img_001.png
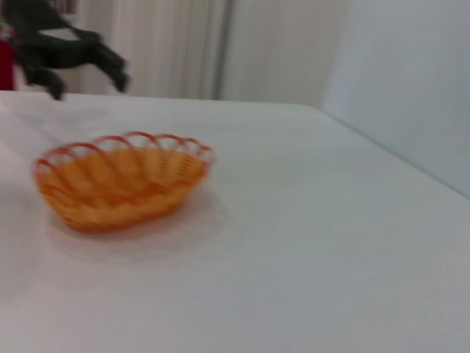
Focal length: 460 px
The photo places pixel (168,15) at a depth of 64.4 inches.
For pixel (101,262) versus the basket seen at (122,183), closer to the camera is pixel (101,262).
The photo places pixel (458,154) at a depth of 23.1 inches.
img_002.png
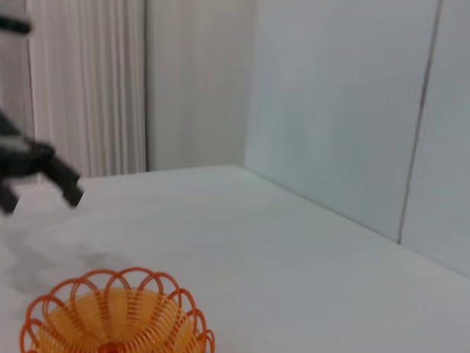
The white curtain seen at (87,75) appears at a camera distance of 64.4 inches.
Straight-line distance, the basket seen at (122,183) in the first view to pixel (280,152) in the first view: 9.5 inches.
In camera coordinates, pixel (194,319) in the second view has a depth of 13.8 inches.
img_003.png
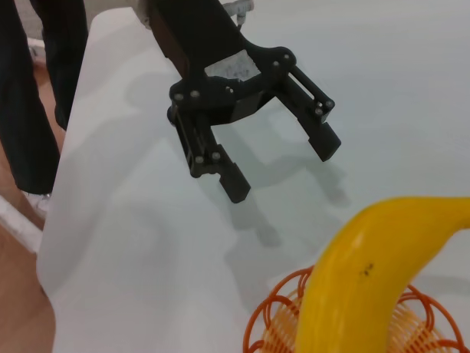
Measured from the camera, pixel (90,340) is 12.0 inches away.
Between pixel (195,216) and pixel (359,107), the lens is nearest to pixel (195,216).
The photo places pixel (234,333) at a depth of 11.8 inches.
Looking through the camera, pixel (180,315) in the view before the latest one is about 14.3 inches away.
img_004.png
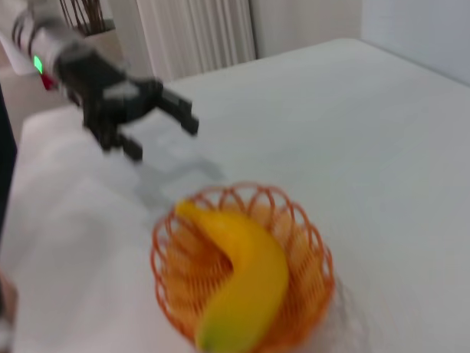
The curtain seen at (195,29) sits 67.4 inches from the camera.
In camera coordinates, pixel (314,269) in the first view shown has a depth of 14.9 inches.
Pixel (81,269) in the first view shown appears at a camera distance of 13.3 inches.
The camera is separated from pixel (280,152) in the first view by 24.6 inches.
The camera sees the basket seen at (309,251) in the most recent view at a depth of 14.1 inches.
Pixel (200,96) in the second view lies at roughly 52.8 inches from the camera.
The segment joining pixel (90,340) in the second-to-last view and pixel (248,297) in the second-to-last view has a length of 4.2 inches.
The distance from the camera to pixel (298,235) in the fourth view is 14.7 inches.
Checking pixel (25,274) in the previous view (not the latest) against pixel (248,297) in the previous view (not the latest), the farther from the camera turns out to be pixel (25,274) in the previous view (not the latest).
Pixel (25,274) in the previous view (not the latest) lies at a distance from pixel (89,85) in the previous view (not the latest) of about 35.8 inches.
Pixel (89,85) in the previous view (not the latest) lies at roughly 19.7 inches from the camera.
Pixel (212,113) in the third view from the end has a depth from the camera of 50.7 inches.
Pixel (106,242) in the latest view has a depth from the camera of 17.6 inches.
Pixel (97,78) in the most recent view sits 17.5 inches from the camera.
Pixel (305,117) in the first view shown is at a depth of 32.4 inches.
